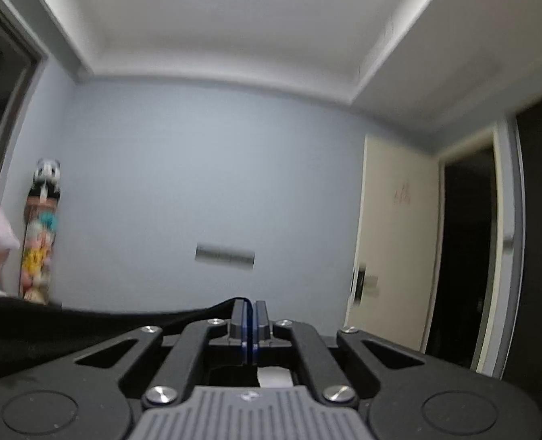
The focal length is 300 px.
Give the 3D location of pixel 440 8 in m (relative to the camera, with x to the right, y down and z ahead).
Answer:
(1.047, -1.285, 1.252)

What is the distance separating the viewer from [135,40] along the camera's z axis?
2118 mm

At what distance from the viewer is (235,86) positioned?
7.862 feet

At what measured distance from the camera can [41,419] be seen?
0.111 feet

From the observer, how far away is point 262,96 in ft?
7.960

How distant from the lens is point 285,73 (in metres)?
2.438

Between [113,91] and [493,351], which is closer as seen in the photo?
[493,351]

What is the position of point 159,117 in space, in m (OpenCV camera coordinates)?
(-0.908, -0.852, 2.247)

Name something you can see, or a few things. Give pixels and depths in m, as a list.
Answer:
- blue-grey wall (184, 189): 2.226 m
- white ceiling (240, 20): 1.931 m
- small dark vent (224, 256): 2.243 m
- panda (46, 171): 1.895 m
- dark doorway (462, 262): 2.324 m
- cream door (394, 262): 2.484 m

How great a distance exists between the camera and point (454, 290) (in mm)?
2370

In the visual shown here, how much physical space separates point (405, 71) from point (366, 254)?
1546mm

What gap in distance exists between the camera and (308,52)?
223.8 centimetres

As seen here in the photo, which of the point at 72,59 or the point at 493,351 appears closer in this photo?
the point at 493,351

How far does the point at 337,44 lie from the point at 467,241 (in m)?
2.024

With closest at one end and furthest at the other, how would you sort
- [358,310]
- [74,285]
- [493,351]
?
1. [493,351]
2. [74,285]
3. [358,310]

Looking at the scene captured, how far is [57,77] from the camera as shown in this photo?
192.0 centimetres

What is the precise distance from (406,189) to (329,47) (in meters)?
1.422

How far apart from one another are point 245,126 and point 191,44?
2.963 feet
